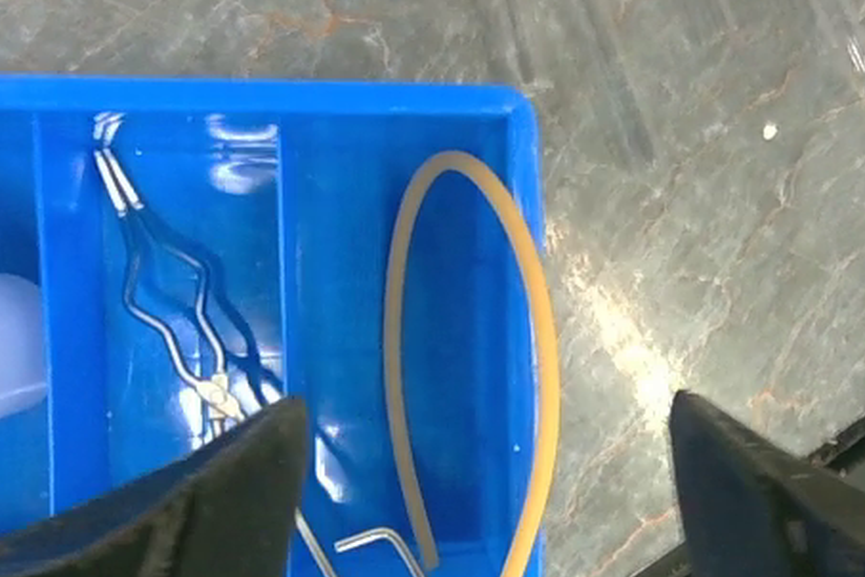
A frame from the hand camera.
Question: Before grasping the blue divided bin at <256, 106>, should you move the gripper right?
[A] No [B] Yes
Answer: A

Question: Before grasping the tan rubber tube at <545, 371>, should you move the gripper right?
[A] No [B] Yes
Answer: B

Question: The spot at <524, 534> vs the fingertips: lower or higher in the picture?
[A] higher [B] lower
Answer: B

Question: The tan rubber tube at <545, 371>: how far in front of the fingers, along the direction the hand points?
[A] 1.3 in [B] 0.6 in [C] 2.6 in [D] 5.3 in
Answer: C

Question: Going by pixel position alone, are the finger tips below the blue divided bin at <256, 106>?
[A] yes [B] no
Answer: A

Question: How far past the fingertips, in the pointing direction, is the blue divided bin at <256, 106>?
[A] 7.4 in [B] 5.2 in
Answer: B

